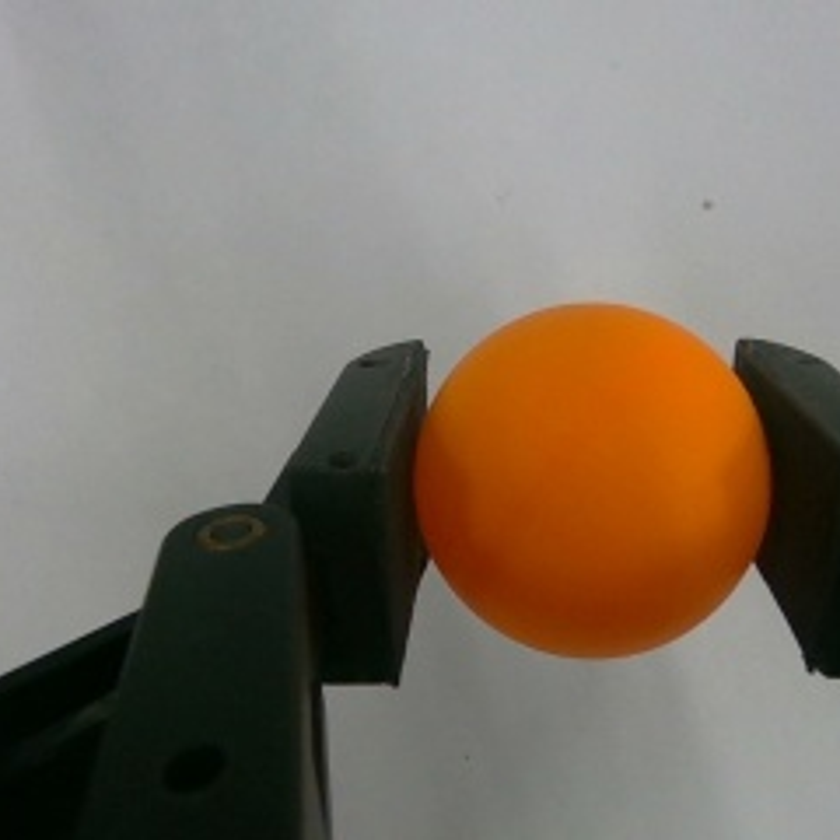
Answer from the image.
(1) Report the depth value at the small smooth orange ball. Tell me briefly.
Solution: The small smooth orange ball is at a depth of 0.084 meters.
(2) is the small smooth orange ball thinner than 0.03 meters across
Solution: Nope
